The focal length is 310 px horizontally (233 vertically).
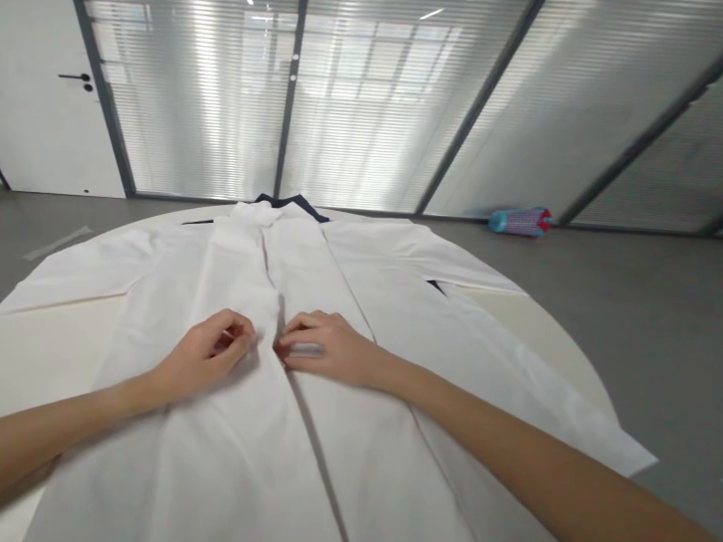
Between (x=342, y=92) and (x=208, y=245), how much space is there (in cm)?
715.0

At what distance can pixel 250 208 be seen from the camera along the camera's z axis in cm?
61.9

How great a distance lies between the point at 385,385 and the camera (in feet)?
1.150

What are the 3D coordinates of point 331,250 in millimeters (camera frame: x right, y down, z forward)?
(-56, -51, 599)

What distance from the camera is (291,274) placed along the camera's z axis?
503 millimetres

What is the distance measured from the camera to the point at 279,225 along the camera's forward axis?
1.985ft

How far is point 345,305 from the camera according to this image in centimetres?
47.6

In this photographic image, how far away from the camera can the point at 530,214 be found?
2665mm

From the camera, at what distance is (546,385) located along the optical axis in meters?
0.461

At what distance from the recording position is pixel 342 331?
0.346 metres

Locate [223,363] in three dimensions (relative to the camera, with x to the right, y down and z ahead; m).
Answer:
(-0.134, 0.122, 0.295)

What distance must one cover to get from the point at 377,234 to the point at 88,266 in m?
0.542

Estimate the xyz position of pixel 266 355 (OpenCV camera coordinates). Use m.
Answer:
(-0.099, 0.119, 0.329)

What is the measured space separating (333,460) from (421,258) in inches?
17.49

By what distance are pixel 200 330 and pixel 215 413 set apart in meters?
0.103

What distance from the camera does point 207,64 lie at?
2.749 meters
